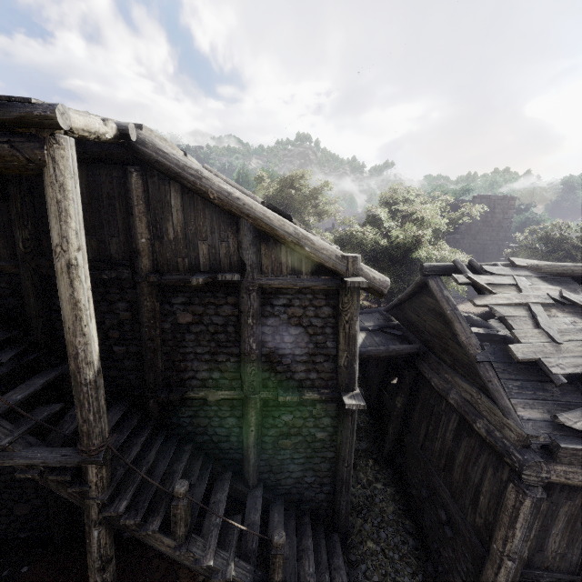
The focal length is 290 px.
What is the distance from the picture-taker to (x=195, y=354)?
282 inches

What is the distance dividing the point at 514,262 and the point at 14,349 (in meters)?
13.5

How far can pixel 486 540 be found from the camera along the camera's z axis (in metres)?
6.27

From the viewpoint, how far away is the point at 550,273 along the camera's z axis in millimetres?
9141

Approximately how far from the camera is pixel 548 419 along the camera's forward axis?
6.11 metres

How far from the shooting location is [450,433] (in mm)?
7762

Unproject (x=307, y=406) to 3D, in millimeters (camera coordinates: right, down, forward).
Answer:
(435, 2996, 7520)

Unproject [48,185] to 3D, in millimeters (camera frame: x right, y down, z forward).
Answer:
(-3507, -1520, 4211)

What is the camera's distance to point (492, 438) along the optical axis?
639cm

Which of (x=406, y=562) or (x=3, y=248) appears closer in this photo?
(x=3, y=248)

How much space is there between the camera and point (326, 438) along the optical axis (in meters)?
7.76

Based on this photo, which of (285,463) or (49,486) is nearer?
(49,486)

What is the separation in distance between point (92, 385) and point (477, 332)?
13102mm

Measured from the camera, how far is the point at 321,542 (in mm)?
7828

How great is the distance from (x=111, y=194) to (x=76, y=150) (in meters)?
0.99

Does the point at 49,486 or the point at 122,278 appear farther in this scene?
the point at 122,278

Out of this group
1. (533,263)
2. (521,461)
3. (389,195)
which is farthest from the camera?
(389,195)

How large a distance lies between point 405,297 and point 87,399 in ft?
33.8

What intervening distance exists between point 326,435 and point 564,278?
8.93 metres

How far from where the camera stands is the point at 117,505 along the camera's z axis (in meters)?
5.36

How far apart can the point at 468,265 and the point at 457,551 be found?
302 inches

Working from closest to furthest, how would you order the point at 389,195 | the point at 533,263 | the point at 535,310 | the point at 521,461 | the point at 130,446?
the point at 521,461 < the point at 130,446 < the point at 535,310 < the point at 533,263 < the point at 389,195

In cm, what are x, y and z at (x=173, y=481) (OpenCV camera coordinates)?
(-258, 418, 639)
